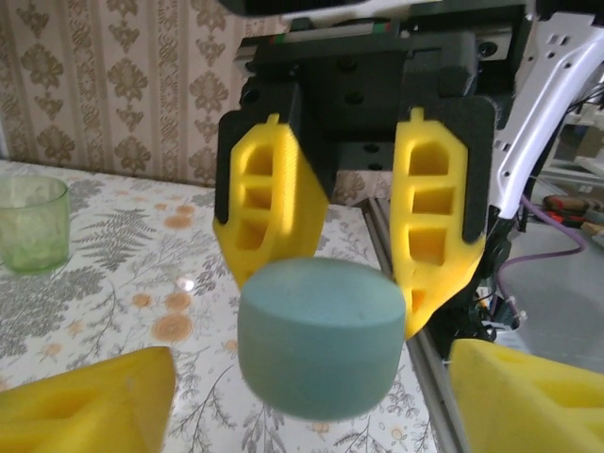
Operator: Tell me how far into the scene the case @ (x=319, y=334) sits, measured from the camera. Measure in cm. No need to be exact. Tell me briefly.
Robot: The z-distance from the camera to the case @ (x=319, y=334) is 7 centimetres.
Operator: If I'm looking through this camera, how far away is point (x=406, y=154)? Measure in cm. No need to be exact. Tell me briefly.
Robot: Seen from the camera, point (x=406, y=154) lies at a depth of 10 centimetres.
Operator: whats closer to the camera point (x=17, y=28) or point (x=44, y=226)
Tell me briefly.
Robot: Of point (x=17, y=28) and point (x=44, y=226), the lower depth value goes to point (x=44, y=226).
